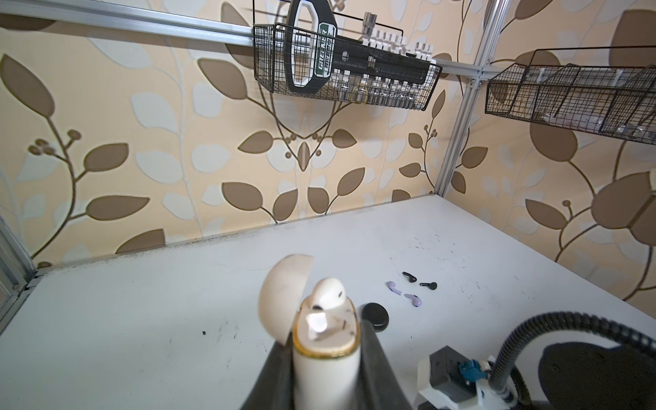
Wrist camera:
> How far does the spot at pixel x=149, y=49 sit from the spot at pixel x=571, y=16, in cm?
95.4
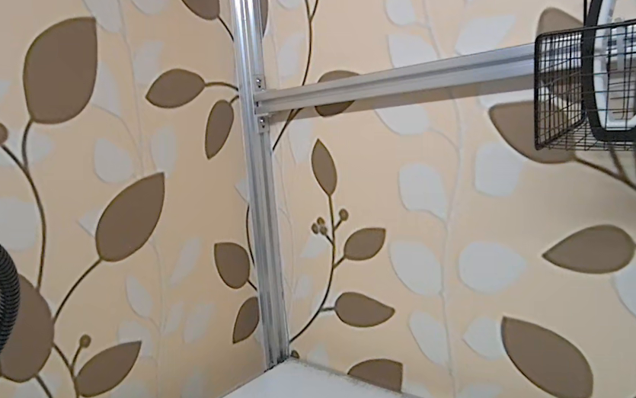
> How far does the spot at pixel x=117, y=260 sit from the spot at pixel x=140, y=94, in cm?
22.8
